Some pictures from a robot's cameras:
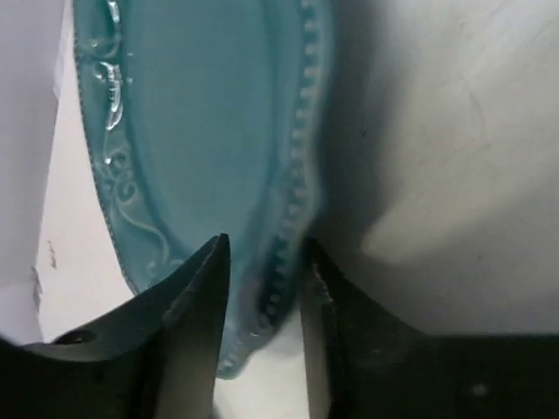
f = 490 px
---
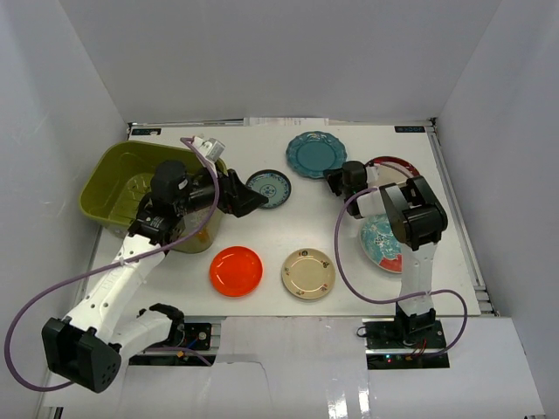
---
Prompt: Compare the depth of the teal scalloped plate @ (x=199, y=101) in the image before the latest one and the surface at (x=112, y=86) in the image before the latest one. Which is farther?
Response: The surface at (x=112, y=86) in the image before the latest one.

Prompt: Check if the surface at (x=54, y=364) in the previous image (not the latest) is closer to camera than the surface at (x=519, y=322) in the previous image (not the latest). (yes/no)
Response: Yes.

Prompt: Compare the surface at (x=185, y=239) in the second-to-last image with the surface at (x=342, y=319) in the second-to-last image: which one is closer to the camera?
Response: The surface at (x=342, y=319) in the second-to-last image.

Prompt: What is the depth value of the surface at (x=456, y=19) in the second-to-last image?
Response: 0.100 metres.

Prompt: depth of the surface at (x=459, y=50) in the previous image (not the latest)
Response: 0.101 metres.

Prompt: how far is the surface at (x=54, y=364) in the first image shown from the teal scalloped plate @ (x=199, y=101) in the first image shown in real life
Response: 0.151 metres.

